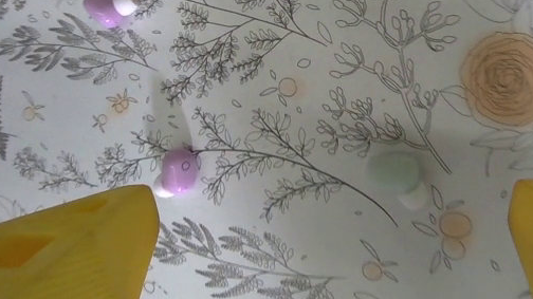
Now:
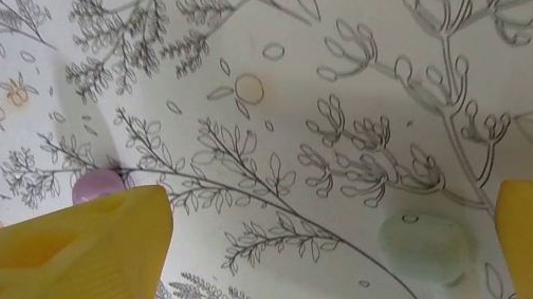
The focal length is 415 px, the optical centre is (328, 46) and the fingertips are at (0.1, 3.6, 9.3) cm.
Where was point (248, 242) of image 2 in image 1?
[280, 194]
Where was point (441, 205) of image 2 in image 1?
[403, 149]
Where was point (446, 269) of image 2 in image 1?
[407, 183]
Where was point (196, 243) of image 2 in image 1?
[242, 201]
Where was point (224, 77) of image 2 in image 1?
[272, 81]
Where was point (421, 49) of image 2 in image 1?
[388, 56]
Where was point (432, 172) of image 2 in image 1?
[397, 129]
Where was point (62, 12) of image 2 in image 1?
[165, 46]
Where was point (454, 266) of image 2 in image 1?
[411, 181]
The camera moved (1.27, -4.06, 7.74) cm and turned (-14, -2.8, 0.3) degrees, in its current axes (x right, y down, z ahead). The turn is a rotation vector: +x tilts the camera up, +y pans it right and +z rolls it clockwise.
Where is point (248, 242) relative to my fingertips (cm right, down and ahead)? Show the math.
Same point in image 1: (280, 194)
Lens distortion: small
Corrected for the turn = (280, 194) rotated by (14, 2.8, -0.3) degrees = (303, 87)
Parallax in y = 87 - 242 = -155 px
Pixels from centre = 87 - 46 = 41 px
Depth = (focal length × move down - pixels from centre × move ahead) / parallax = (415 × (-4.06) - 41 × 7.74) / (-155) = (-1684.9 - 317.34) / (-155) = -2002.24 / (-155) = 12.9 cm
Right of the camera = (x - centre x) × depth / focal length = (248 - 328) × 12.9 / 415 = -2.5 cm
Down from the camera = (y - centre y) × depth / focal length = (242 - 46) × 12.9 / 415 = 6.1 cm
From the fingertips = (right, down, depth) - fingertips = (-2.5, 6.1, 12.9) - (0.1, 3.6, 9.3) = (-2.6, 2.5, 3.6) cm
Would the fingertips close on that exact spot? no
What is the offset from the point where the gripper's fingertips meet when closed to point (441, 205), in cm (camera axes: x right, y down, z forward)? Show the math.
Same point in image 1: (403, 149)
Lens distortion: small
Corrected for the turn = (403, 149) rotated by (14, 2.8, -0.3) degrees = (422, 46)
Parallax in y = 46 - 205 = -159 px
Pixels from centre = 46 - 46 = 0 px
Depth = (focal length × move down - pixels from centre × move ahead) / parallax = (415 × (-4.06) - 0 × 7.74) / (-159) = (-1684.9 - 0) / (-159) = -1684.9 / (-159) = 10.6 cm
Right of the camera = (x - centre x) × depth / focal length = (441 - 328) × 10.6 / 415 = 2.9 cm
Down from the camera = (y - centre y) × depth / focal length = (205 - 46) × 10.6 / 415 = 4.1 cm
From the fingertips = (right, down, depth) - fingertips = (2.9, 4.1, 10.6) - (0.1, 3.6, 9.3) = (2.8, 0.5, 1.3) cm
Would the fingertips close on that exact spot? maybe
